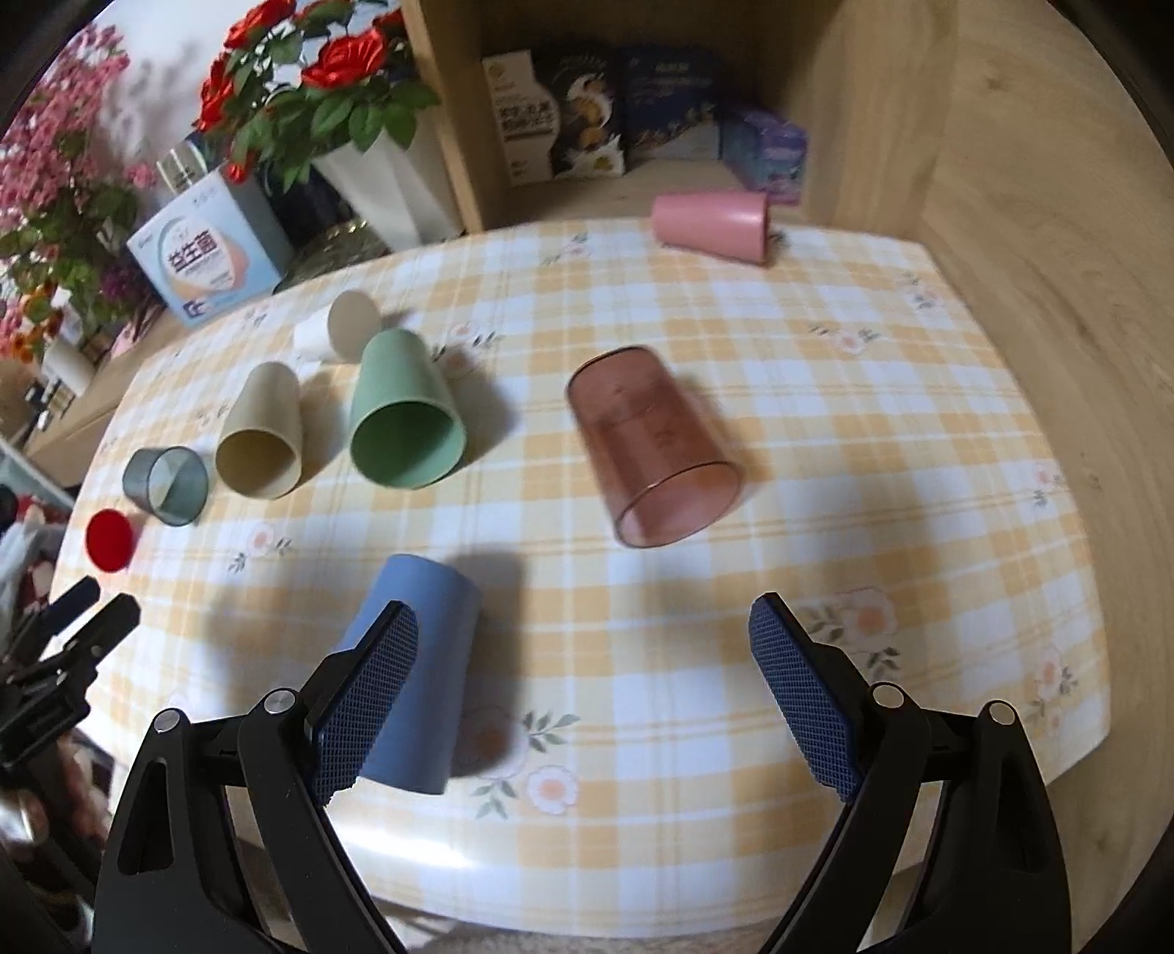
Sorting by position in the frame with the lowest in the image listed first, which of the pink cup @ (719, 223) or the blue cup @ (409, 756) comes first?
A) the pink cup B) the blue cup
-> B)
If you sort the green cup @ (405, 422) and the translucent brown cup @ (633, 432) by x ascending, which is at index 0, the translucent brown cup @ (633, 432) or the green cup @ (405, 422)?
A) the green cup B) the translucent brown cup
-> A)
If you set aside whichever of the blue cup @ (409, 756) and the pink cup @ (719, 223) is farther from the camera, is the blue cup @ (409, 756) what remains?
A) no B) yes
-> B)
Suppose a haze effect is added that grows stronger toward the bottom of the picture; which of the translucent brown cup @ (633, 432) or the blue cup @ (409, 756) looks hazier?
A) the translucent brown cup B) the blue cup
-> B)
